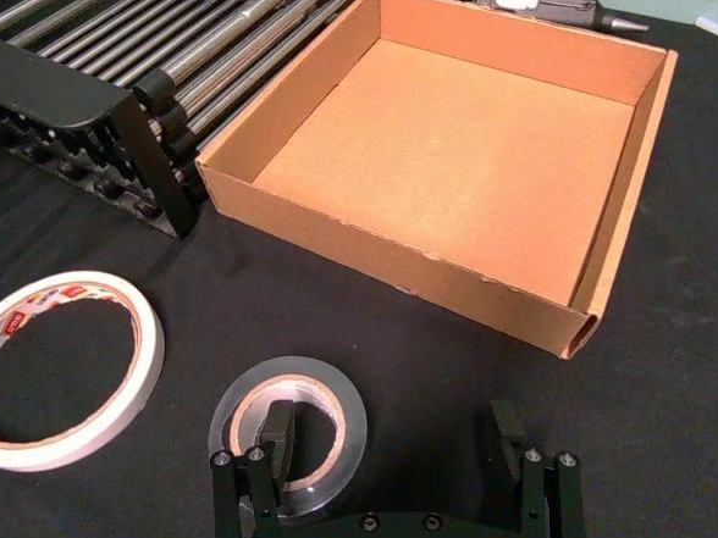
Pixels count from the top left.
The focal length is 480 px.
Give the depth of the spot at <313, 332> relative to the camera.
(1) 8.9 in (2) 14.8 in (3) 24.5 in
(1)
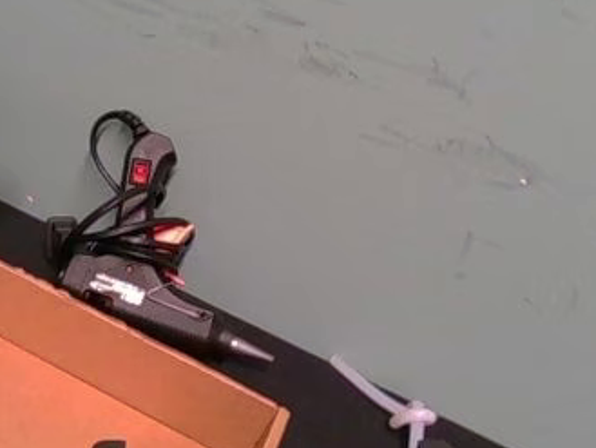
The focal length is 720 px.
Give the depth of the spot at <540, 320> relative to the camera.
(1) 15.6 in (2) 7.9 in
(1)
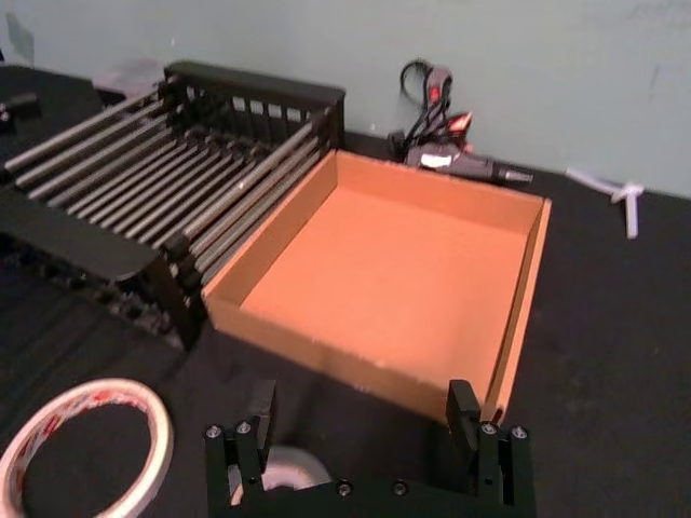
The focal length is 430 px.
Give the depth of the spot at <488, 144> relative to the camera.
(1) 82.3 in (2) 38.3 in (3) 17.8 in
(3)
